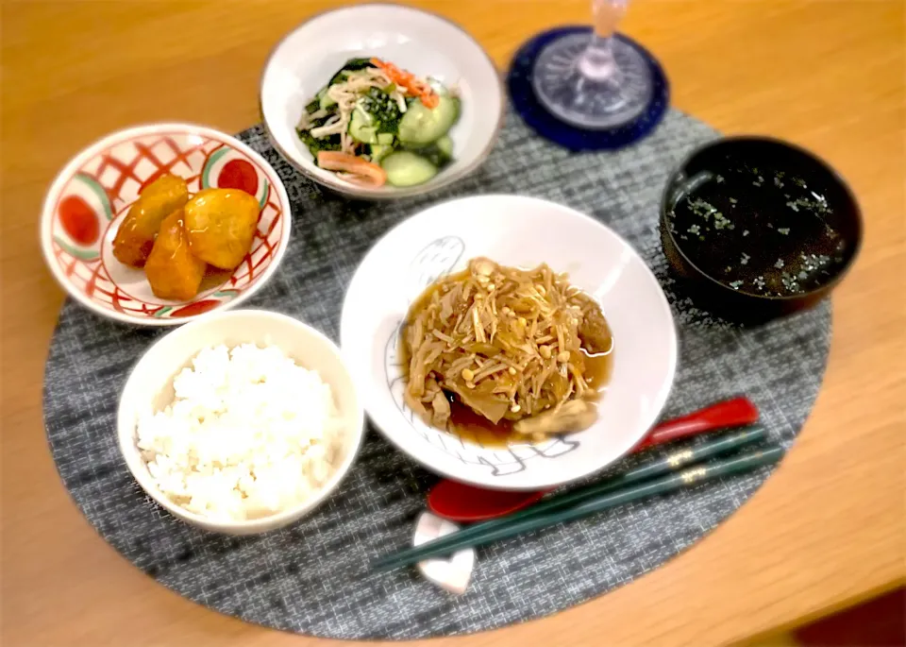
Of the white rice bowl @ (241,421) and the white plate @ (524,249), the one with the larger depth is the white plate.
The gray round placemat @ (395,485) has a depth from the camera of 511 millimeters.
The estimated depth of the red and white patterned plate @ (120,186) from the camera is 558 millimeters.
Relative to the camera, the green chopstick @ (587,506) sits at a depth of 503 millimeters.
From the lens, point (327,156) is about 580 millimeters away.
